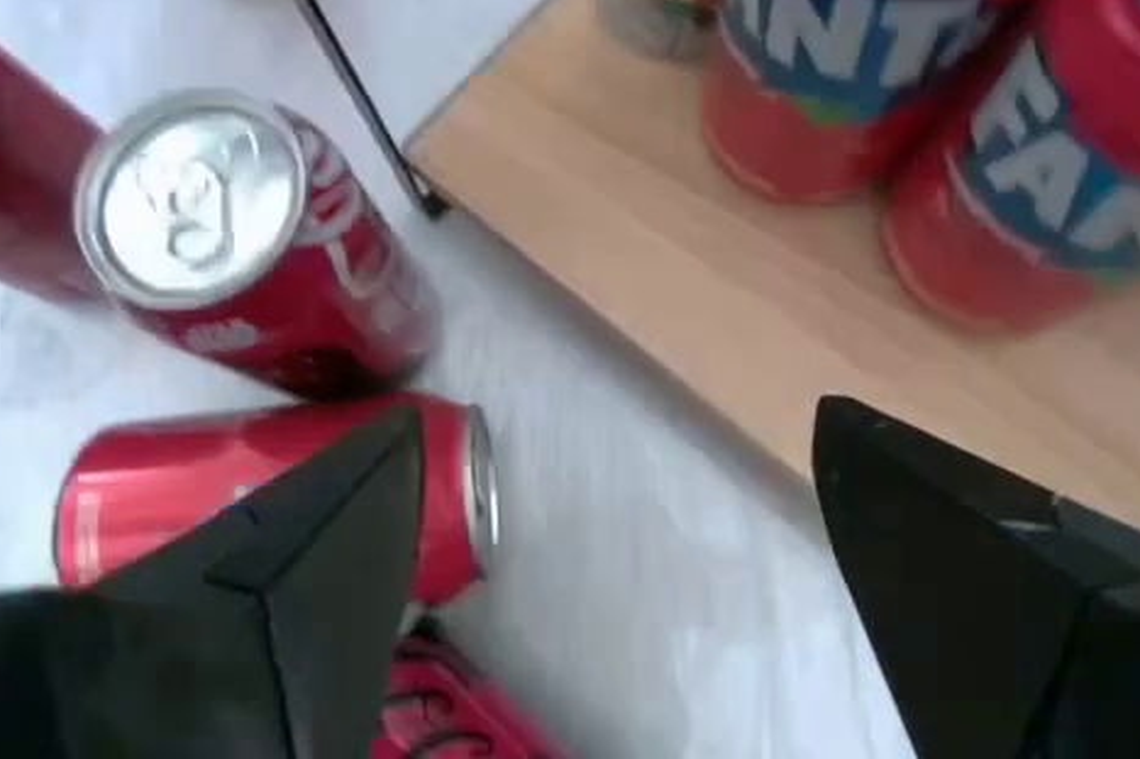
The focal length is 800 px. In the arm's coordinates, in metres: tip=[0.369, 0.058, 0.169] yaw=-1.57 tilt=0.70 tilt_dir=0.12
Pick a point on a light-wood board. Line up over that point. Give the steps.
Light-wood board: at (745, 298)
Going straight down, the gripper lands at: (627, 537)
Gap right in the image ≈ 0.039 m
Gap up in the image ≈ 0.068 m
Image right, in the arm's axes = (cos(yaw), sin(yaw)) = (cos(-1.57), sin(-1.57)) = (0.001, -1.000)
Image up, in the arm's axes = (-sin(yaw), cos(yaw)) = (1.000, 0.001)
Move = gap right · image right + gap up · image up = 0.039 · (0.001, -1.000) + 0.068 · (1.000, 0.001) = (0.068, -0.039) m
Goal = tip + move = (0.369, 0.058) + (0.068, -0.039) = (0.437, 0.019) m
Distance to move = √(0.068² + (-0.039)²) = 0.078 m
Lined up before the move (within 0.02 m)? 0.078 ≥ 0.02, so no
